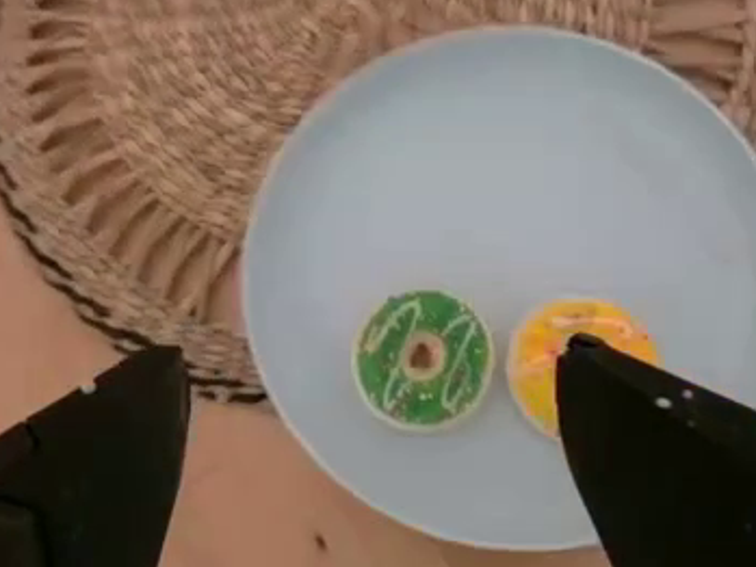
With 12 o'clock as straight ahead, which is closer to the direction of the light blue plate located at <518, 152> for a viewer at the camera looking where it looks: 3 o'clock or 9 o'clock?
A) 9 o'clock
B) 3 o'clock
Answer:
B) 3 o'clock
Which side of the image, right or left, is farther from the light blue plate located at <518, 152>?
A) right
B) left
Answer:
B) left
